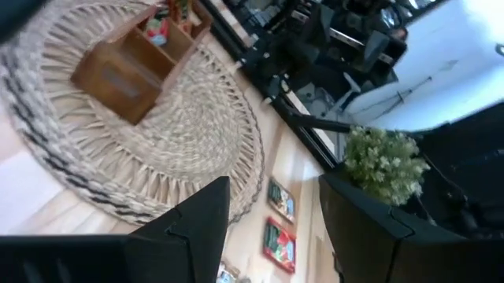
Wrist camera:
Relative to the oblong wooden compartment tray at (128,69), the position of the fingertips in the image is lower.
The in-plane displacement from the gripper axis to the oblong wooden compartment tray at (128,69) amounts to 13cm to the left and 4cm up.
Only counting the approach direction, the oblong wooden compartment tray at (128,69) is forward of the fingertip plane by 16cm.
